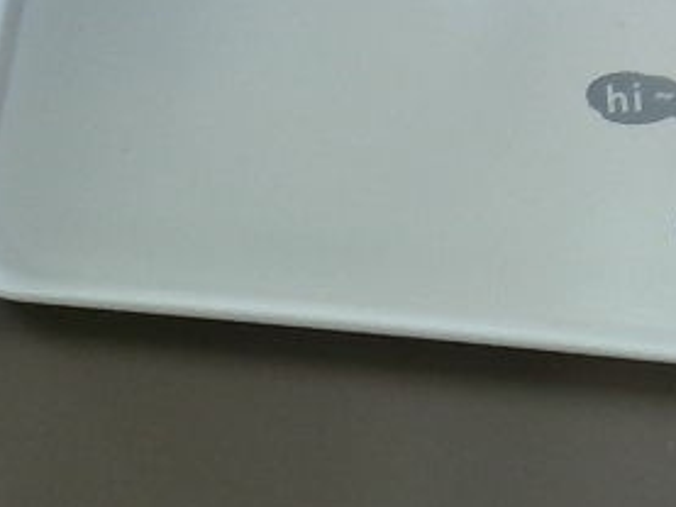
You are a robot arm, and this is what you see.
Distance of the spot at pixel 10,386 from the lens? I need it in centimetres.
32.4 centimeters
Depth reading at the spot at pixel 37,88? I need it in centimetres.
35.1 centimeters
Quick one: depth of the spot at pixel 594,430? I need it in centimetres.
30.7 centimeters
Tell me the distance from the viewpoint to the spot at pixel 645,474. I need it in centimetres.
30.2 centimeters
